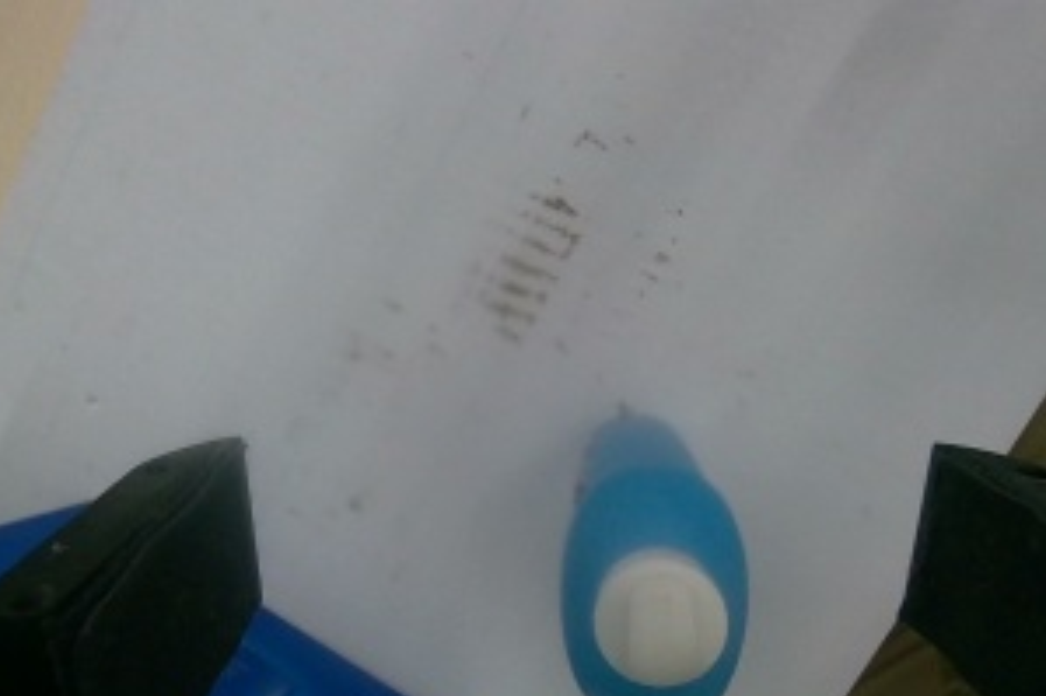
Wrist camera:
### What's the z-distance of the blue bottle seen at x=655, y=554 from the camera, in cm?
about 19.2 centimeters

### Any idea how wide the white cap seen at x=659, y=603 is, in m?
about 0.031 meters

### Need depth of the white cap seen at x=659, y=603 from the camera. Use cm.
about 18.0 centimeters

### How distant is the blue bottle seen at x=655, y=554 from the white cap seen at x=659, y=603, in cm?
about 1.5 centimeters

